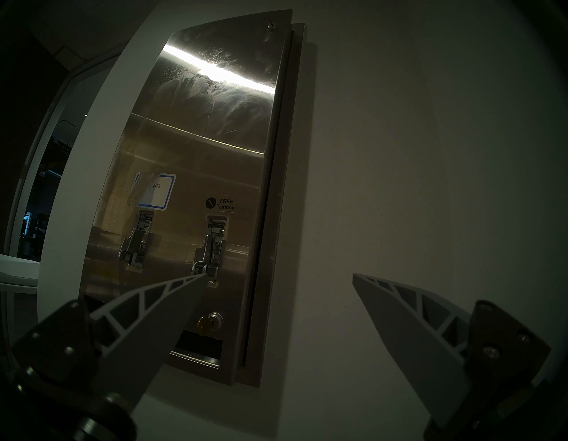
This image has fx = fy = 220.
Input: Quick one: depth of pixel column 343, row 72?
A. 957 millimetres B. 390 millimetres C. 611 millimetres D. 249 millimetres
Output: B.
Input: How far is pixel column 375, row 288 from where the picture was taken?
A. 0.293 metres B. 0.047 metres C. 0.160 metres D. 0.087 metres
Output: D.
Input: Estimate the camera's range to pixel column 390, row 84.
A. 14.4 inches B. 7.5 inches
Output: A.
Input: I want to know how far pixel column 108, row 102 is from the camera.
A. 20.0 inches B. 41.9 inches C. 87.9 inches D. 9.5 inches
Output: A.
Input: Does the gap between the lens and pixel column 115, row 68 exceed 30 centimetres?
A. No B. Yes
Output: B.
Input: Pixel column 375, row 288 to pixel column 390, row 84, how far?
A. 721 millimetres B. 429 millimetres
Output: B.
